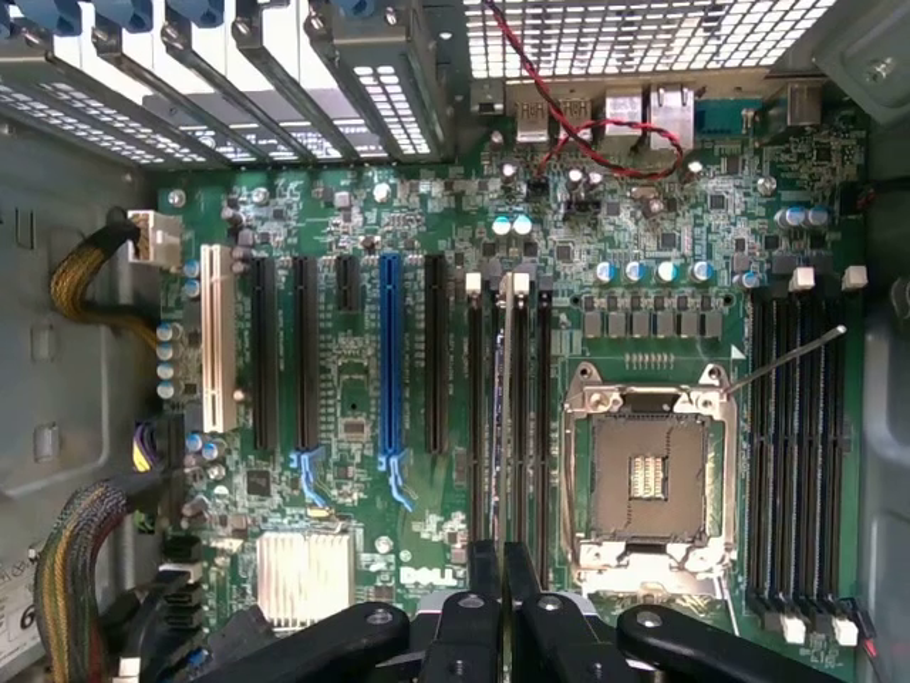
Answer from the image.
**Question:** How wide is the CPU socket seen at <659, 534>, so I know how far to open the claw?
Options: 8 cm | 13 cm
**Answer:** 8 cm

